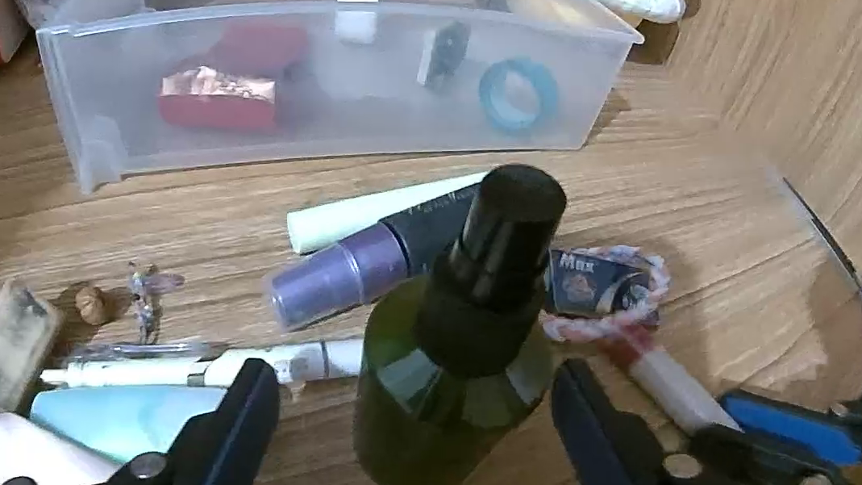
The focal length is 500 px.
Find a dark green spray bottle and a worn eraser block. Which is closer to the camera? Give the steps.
Dark green spray bottle: at (457, 397), depth ≈ 8.9 cm
Worn eraser block: at (14, 344), depth ≈ 11.3 cm
Comparison: 8.9 < 11.3
Closer: dark green spray bottle
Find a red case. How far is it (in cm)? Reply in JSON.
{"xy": [223, 106], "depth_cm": 18.1}
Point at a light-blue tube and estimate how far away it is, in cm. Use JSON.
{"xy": [127, 421], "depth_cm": 11.1}
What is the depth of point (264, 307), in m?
0.161
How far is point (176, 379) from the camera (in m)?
0.127
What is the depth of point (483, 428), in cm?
9.0
